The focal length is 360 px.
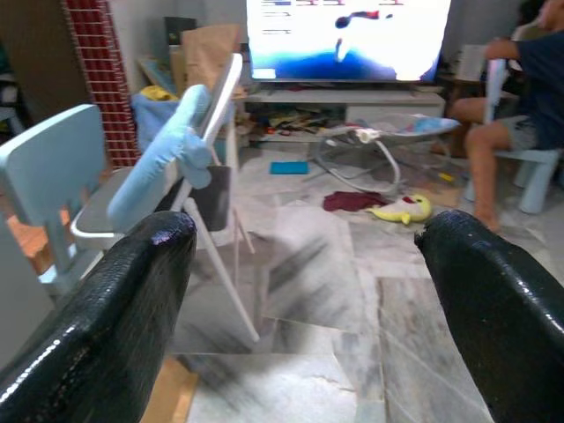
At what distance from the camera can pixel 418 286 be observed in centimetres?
121.4

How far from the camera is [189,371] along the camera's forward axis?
96.4cm

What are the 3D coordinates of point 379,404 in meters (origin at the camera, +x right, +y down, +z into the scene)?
(0.244, 0.493, 0.883)

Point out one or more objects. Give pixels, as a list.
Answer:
- television [348,34]

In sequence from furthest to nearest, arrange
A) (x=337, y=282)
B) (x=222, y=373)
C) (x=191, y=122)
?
(x=337, y=282)
(x=222, y=373)
(x=191, y=122)

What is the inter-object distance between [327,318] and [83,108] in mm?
909

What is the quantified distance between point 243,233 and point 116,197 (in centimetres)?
65.2

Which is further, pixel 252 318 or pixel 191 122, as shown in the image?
pixel 252 318

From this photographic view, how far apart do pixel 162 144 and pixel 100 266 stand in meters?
0.676

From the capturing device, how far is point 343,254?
53.81 inches

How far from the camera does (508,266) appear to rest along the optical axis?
6.8cm

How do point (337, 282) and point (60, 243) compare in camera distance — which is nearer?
point (60, 243)

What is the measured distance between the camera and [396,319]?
110.1 cm

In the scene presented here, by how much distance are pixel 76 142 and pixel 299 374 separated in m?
0.833

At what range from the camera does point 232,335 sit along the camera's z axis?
1.061 meters

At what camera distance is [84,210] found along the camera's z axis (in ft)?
2.961

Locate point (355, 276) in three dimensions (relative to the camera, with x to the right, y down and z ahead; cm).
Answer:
(26.2, 24.5, 126.4)

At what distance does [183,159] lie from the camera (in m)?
0.700
